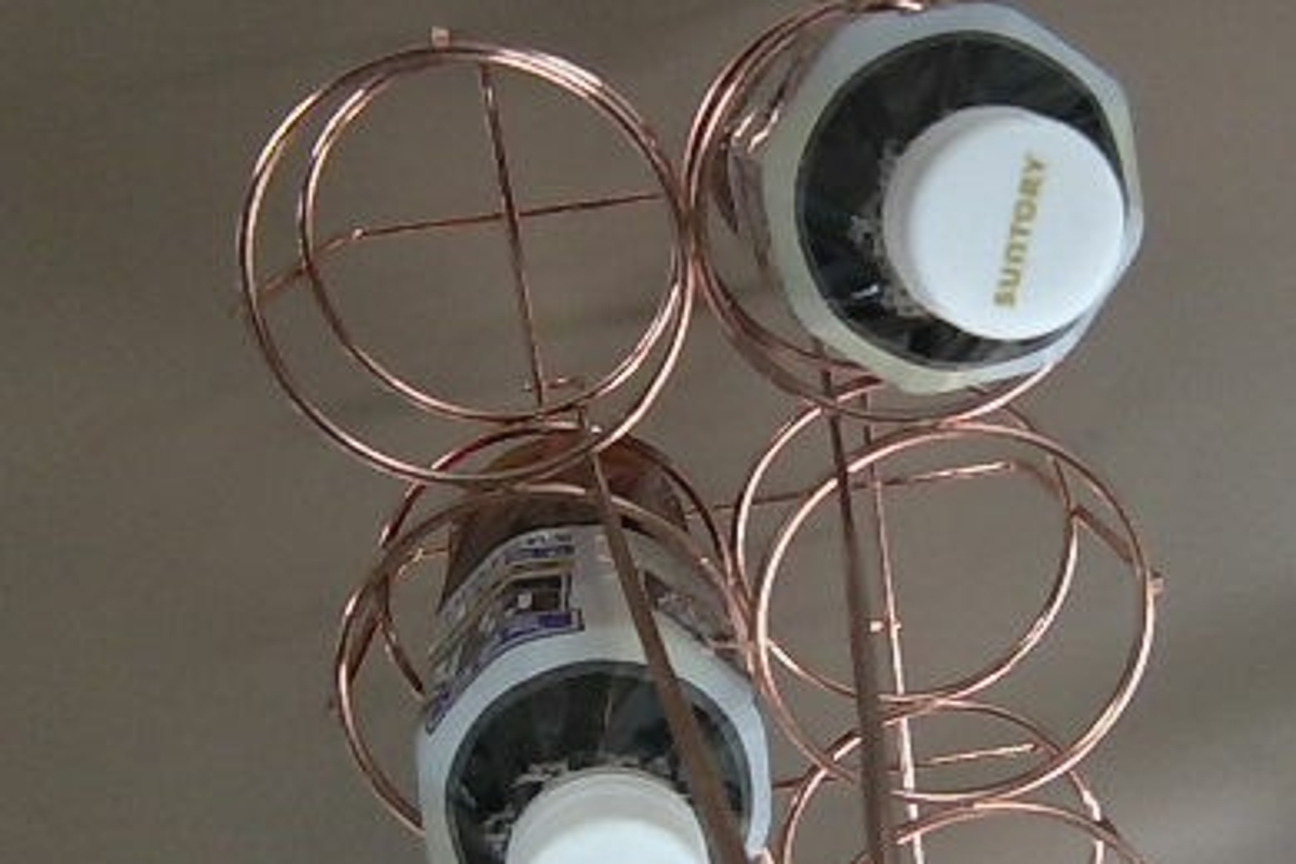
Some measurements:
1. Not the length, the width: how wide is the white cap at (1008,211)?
Around 36 millimetres
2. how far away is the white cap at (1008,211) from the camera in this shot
Around 233 millimetres
